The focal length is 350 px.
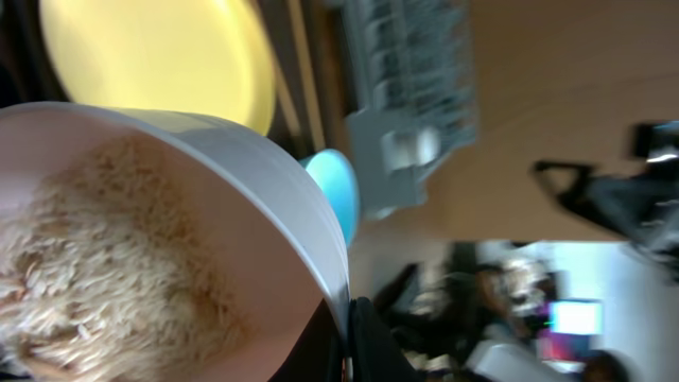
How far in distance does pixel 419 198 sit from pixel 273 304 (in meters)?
0.395

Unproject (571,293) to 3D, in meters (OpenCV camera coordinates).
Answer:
(1.824, 0.810, 2.720)

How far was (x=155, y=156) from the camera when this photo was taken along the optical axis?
11.9cm

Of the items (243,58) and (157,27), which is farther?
(243,58)

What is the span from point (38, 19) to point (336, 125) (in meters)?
0.345

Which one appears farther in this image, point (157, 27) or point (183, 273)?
point (157, 27)

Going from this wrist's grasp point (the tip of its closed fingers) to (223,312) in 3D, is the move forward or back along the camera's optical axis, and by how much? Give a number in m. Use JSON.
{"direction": "forward", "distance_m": 0.041}

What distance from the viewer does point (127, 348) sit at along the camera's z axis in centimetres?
12.8

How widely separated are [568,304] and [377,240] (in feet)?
8.247

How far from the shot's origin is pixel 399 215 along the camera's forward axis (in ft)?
2.311

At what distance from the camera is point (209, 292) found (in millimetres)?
136

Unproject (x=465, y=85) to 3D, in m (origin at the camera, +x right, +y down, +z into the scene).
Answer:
(0.322, -0.279, 0.902)

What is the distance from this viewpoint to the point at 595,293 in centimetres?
267.4

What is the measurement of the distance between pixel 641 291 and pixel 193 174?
341.4 cm

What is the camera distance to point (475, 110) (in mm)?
945

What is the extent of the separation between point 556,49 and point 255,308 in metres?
0.964

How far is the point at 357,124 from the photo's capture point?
20.06 inches

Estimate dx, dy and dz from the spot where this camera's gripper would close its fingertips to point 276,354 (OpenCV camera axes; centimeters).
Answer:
(-2.4, 2.8, 3.5)

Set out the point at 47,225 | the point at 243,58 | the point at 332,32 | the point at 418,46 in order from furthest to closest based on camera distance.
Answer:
the point at 418,46 → the point at 332,32 → the point at 243,58 → the point at 47,225

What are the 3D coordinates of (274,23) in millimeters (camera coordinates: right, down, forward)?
(-75, -185, 378)

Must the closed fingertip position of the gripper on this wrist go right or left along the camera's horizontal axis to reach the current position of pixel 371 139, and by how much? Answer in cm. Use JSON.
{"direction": "right", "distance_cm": 4.4}

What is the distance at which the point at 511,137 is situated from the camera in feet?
3.020

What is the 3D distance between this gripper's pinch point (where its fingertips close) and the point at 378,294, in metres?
0.529

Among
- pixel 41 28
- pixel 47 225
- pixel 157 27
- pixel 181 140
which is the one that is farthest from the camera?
pixel 157 27

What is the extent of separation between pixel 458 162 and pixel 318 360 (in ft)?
3.312

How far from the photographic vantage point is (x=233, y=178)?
73 millimetres

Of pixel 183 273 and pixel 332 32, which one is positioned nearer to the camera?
pixel 183 273
